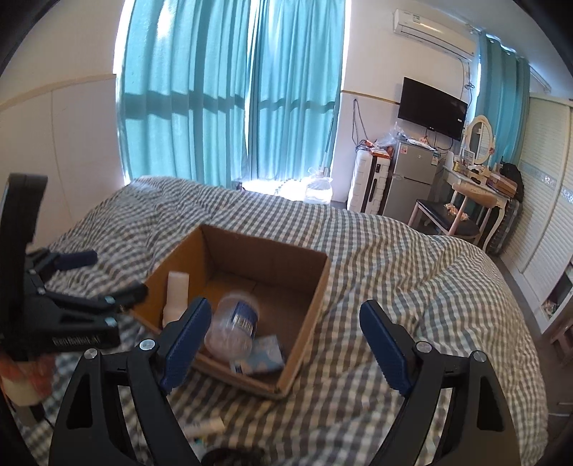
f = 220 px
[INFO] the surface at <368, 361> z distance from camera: 26 cm
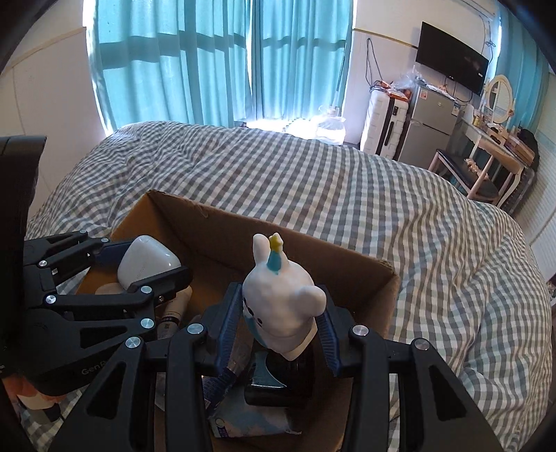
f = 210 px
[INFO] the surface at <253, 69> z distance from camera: 160 cm
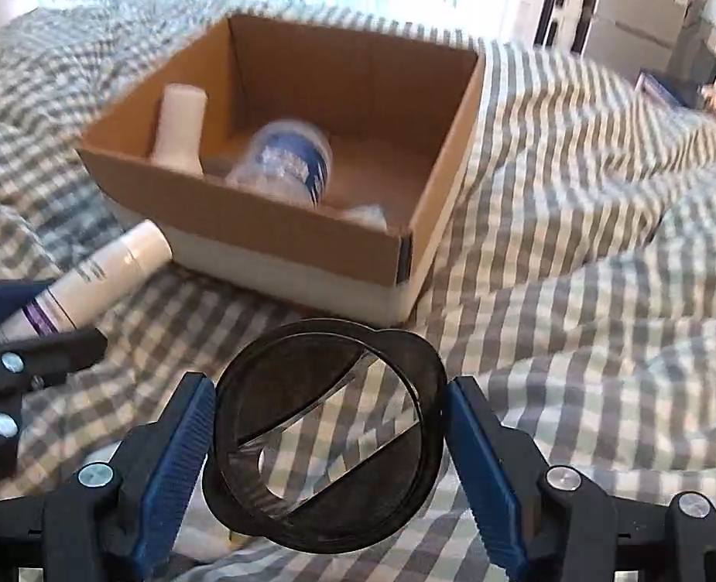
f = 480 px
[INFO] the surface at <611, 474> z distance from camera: 16 cm
